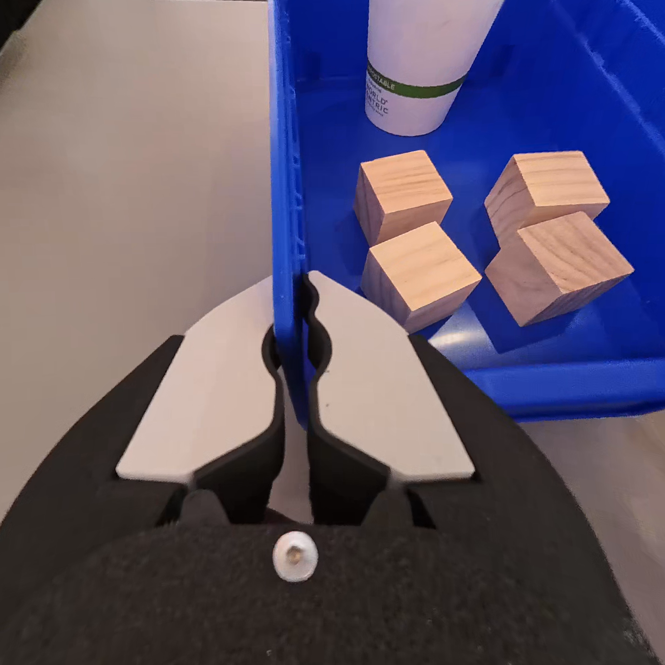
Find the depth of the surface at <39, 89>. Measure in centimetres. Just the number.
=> 29.4
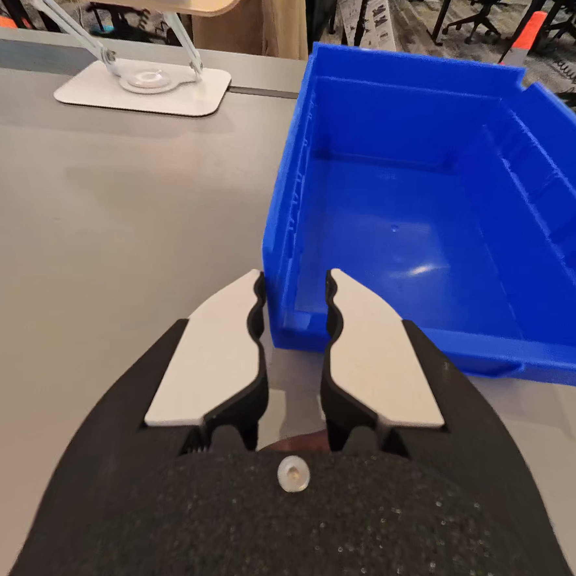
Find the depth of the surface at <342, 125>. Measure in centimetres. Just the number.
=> 31.3
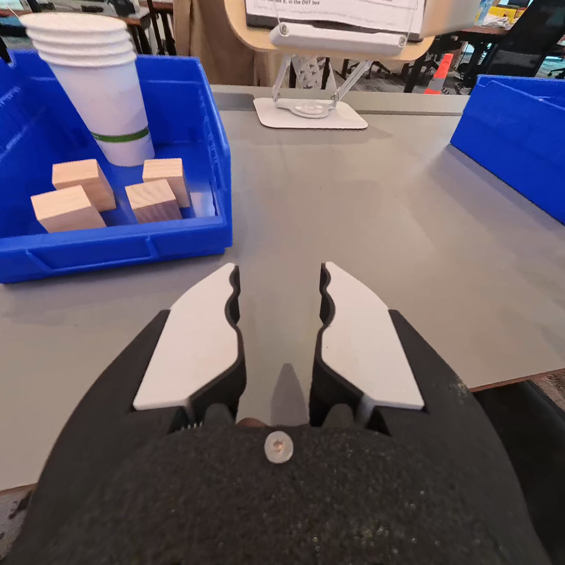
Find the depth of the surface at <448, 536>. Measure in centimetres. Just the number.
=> 3.8
